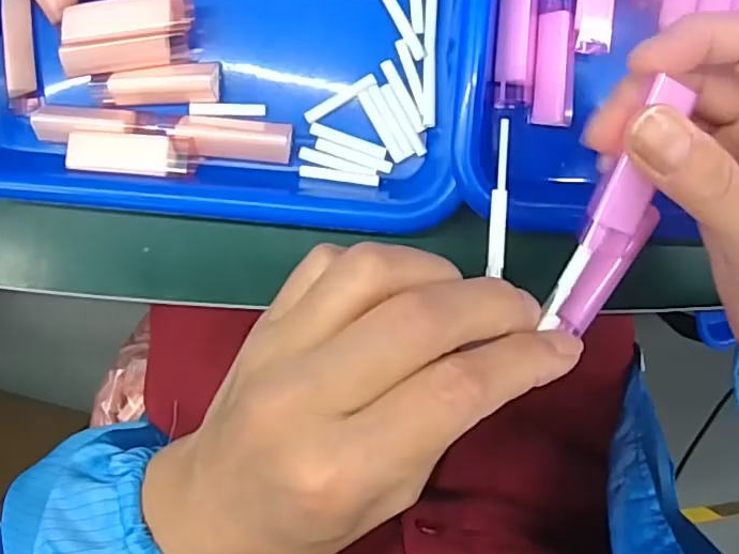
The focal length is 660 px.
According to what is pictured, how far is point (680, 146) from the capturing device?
0.538 ft

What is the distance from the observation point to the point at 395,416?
16.2cm

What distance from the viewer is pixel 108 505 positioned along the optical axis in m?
0.232

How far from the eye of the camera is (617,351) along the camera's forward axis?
0.483 metres

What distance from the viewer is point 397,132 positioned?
0.270m

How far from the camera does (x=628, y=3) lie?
247 mm

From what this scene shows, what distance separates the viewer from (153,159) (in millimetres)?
258

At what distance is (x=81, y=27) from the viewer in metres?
0.238

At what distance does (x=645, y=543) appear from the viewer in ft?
0.814
